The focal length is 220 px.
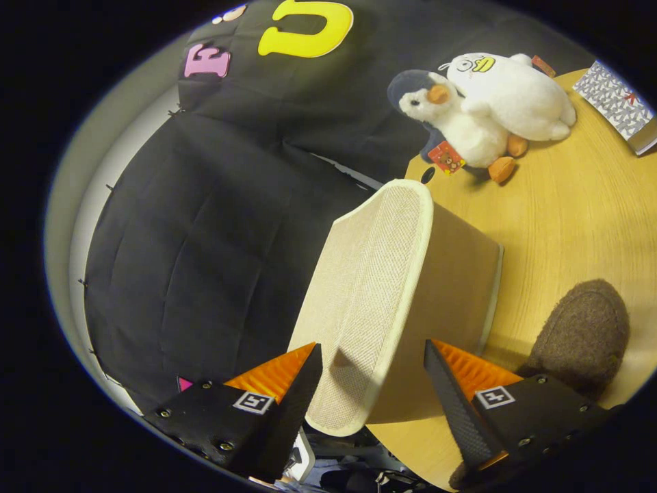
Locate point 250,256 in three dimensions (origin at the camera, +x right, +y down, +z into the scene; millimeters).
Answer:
(-317, 42, 865)

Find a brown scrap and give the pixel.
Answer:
(459,474)

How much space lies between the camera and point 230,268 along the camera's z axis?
84.7 centimetres

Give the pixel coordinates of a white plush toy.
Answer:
(517, 92)

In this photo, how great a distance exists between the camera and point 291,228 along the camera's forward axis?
2.954 ft

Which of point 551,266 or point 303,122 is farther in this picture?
point 303,122

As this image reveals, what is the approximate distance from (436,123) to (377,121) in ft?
1.467

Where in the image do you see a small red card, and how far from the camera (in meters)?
[446,157], 0.263 meters

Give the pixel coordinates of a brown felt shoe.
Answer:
[582, 335]

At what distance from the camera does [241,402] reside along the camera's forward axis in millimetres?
64

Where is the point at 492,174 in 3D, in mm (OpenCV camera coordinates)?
(224, -123, 240)

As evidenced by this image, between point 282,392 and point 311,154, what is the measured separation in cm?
100.0

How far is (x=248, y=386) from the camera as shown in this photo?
0.278 ft

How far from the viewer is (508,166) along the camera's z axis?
21.4 centimetres

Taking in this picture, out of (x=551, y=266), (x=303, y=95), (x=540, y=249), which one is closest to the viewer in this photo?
(x=551, y=266)

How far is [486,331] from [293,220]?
81.7cm

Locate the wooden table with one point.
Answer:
[584, 219]

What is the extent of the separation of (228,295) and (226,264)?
0.141 m

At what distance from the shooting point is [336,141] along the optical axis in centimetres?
78.4

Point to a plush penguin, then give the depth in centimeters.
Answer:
(460, 123), 21.5 centimeters

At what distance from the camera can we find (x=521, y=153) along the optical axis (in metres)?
0.201

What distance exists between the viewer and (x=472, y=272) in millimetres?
174

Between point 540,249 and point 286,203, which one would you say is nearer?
point 540,249
